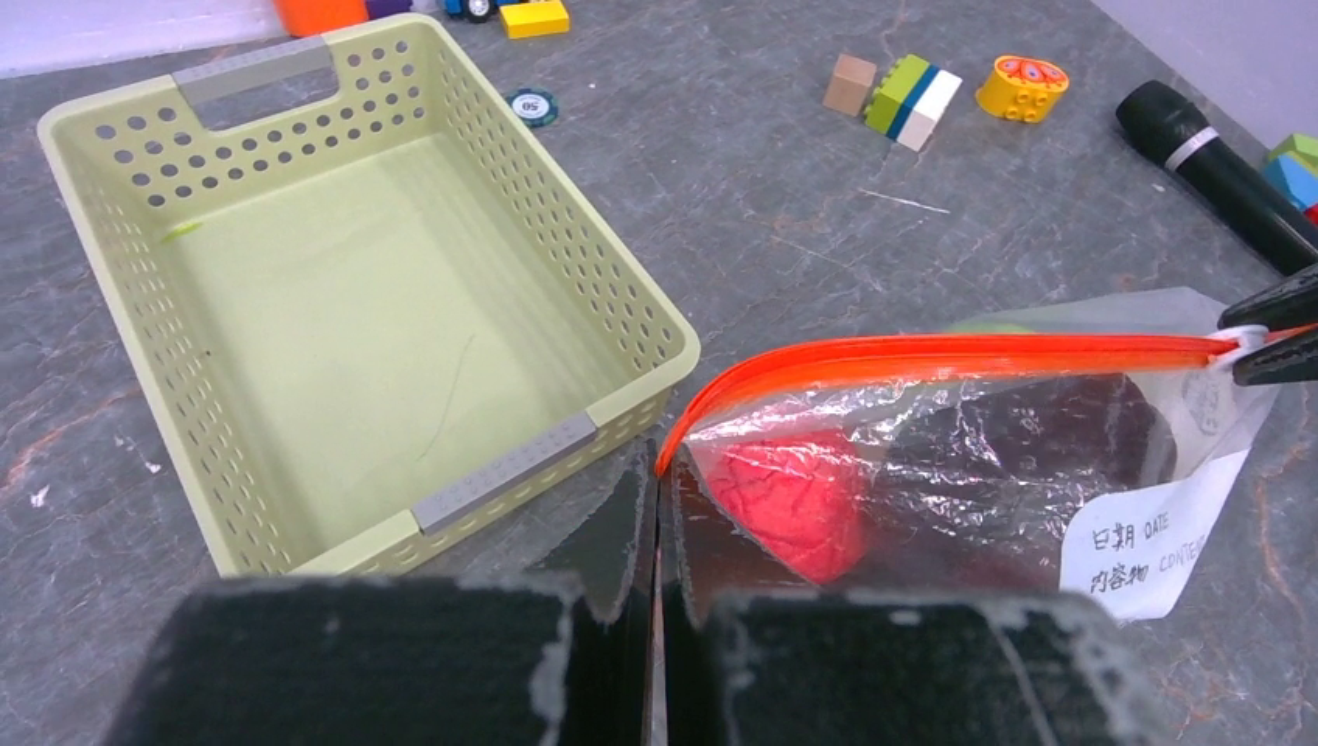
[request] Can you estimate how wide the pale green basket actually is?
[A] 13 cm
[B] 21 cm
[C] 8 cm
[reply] B
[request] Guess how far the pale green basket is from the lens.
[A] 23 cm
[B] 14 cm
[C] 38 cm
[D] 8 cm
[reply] C
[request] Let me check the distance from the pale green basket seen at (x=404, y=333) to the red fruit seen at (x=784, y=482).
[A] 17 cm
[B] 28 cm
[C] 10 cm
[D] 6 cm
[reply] B
